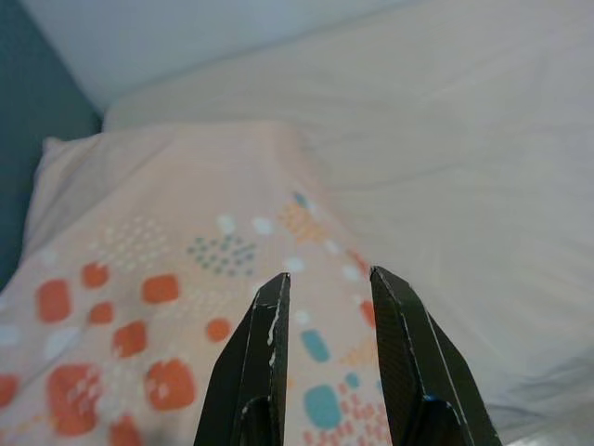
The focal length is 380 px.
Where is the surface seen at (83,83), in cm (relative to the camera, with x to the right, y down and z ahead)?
(-46.6, -30.1, 80.6)

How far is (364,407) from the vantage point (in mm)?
290

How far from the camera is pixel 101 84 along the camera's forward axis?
0.833 m

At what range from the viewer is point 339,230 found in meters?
0.434

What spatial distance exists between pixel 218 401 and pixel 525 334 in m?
0.460

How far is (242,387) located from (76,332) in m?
0.270

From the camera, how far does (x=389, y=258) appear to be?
1.661 ft

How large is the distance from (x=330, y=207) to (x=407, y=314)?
0.384 metres

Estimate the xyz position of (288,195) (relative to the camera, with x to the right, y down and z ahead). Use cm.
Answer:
(-1.5, -3.1, 42.2)

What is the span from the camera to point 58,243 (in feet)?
1.063

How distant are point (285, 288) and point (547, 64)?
0.910 metres

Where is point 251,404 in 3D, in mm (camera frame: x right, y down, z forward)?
(-9, 33, 69)

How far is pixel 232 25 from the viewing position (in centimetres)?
84.6

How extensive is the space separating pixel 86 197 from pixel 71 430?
21.8 cm

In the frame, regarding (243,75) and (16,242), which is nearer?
(16,242)

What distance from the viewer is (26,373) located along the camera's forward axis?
0.259 m

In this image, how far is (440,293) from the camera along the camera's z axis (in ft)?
1.539

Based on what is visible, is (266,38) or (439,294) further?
(266,38)

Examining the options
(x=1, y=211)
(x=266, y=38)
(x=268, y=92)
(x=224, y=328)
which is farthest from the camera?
(x=266, y=38)

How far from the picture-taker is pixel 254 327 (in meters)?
0.086

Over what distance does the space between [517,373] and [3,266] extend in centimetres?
53.7

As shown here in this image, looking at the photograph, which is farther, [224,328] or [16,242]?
[16,242]

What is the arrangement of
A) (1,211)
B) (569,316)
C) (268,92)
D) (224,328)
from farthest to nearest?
(268,92) > (569,316) > (1,211) > (224,328)
